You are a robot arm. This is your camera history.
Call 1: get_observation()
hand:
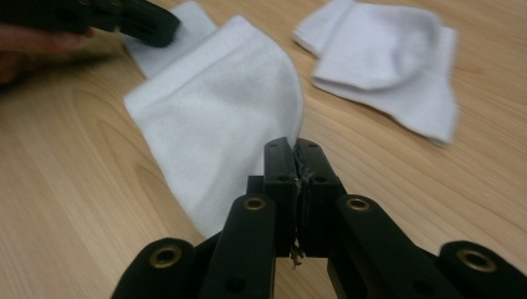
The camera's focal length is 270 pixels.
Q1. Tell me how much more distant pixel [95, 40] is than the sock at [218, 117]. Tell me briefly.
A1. Around 84 millimetres deeper.

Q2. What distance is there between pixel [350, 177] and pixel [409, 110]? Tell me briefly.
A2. The distance is about 60 millimetres.

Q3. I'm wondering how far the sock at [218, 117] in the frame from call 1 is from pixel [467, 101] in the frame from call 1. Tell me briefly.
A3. Roughly 173 millimetres in a straight line.

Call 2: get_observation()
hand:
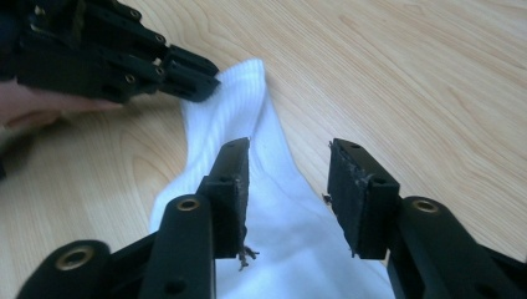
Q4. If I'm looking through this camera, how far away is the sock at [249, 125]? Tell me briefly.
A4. Estimated at 204 millimetres.

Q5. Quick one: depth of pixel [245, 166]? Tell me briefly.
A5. The depth is 91 millimetres.

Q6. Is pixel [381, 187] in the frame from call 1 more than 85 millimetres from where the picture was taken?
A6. Yes

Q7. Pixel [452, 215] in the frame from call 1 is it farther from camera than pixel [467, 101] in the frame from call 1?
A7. No

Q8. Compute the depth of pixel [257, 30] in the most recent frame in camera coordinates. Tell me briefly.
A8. The depth is 260 millimetres.

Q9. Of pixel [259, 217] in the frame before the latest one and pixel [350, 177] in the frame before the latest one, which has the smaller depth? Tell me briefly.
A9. Pixel [259, 217] in the frame before the latest one sits closer.

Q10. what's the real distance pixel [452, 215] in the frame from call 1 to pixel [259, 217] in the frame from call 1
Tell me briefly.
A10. ~138 millimetres

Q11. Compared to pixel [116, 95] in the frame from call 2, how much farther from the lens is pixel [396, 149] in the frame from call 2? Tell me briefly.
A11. It's 26 millimetres deeper.

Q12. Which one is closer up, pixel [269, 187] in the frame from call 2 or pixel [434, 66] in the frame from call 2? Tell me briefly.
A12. Closer: pixel [269, 187] in the frame from call 2

